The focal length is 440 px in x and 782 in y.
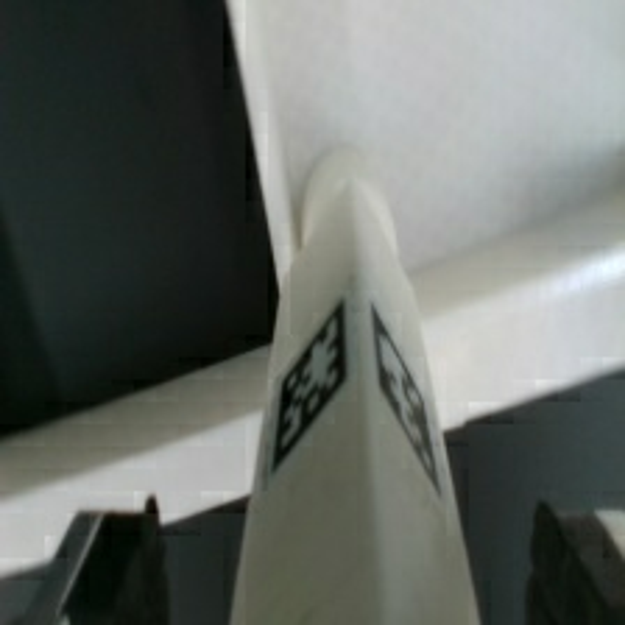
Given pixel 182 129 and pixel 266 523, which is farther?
pixel 182 129

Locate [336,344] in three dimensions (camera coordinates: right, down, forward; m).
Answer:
(0.004, 0.004, 0.081)

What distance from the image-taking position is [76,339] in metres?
0.19

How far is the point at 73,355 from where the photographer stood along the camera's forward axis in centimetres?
19.0

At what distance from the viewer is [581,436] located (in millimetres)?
208

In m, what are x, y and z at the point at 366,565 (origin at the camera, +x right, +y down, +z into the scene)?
(0.007, 0.022, 0.066)

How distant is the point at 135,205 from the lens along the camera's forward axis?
175 millimetres

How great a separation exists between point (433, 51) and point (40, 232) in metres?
0.16

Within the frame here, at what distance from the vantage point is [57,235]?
177mm

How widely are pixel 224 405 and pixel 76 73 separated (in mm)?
88

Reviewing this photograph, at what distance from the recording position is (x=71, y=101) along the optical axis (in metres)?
0.17

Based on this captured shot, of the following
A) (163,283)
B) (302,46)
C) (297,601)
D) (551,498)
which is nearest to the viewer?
(297,601)

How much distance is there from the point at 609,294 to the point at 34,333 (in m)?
0.23

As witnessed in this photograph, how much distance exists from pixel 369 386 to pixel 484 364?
0.09 m

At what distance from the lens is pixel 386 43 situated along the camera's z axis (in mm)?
162

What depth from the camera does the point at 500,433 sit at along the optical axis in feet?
0.68

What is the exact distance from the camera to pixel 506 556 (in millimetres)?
224

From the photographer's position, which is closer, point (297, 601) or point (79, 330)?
point (297, 601)

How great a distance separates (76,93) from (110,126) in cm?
1.3

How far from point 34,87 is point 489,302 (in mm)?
172

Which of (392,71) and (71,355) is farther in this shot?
(71,355)

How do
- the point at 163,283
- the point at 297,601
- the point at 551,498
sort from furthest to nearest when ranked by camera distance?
the point at 551,498 → the point at 163,283 → the point at 297,601

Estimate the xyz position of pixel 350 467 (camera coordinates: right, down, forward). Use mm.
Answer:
(6, 16, 78)
